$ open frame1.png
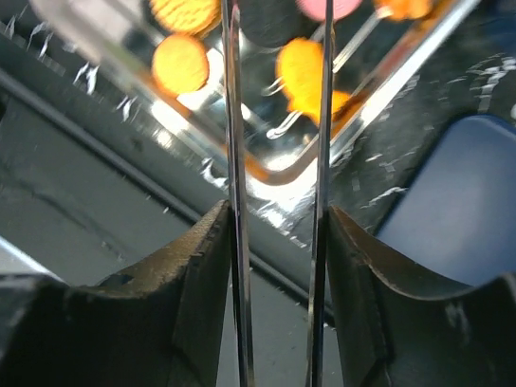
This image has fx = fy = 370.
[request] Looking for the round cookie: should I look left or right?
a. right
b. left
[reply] b
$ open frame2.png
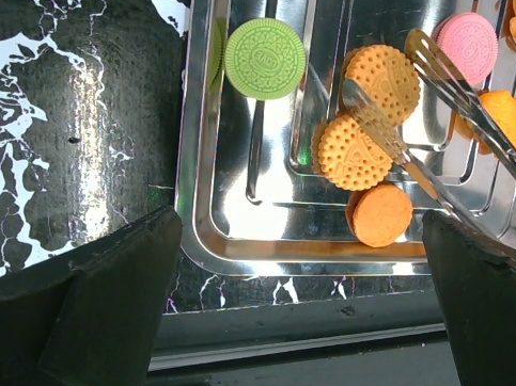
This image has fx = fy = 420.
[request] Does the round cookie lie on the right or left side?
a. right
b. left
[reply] a
